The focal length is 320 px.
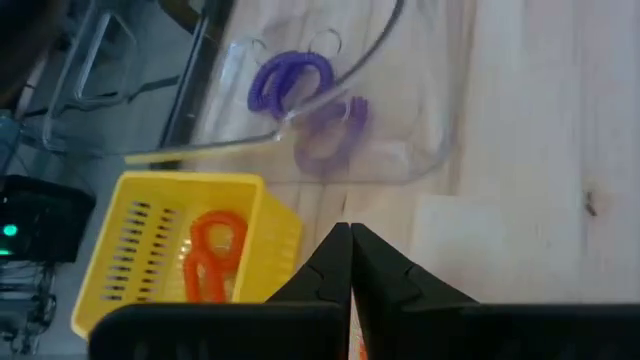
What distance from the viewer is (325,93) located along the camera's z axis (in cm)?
22.3

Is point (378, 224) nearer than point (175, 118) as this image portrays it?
Yes

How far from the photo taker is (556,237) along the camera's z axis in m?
0.138

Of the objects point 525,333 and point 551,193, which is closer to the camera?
point 525,333

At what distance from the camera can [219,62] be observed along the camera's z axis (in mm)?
326

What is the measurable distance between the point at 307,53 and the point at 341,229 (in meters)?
0.176

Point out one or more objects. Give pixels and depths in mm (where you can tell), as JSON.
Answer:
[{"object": "yellow tray", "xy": [190, 182], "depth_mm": 203}, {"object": "purple keychains", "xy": [290, 81], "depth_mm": 244}, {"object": "clear container", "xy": [401, 164]}]

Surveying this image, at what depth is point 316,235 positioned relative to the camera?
20.4 centimetres

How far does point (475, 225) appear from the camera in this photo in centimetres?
15.7

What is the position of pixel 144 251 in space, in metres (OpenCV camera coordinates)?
(-0.139, 0.054, 0.252)

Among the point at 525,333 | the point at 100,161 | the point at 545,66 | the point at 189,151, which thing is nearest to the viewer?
the point at 525,333

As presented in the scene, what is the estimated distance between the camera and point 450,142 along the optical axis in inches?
6.93

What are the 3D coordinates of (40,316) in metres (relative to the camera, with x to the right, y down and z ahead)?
(-1.988, 0.942, 2.264)

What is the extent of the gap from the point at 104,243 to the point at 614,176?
301 mm

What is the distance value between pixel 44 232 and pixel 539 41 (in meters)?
2.745

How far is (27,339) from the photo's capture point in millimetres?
2248

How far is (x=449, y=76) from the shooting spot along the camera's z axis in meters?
0.187

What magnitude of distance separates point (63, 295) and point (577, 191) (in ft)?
9.436
